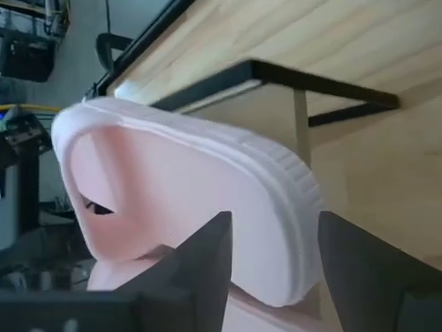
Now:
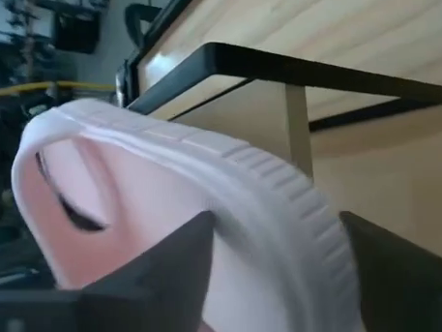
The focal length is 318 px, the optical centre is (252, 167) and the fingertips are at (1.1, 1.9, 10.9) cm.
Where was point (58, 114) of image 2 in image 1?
[91, 108]
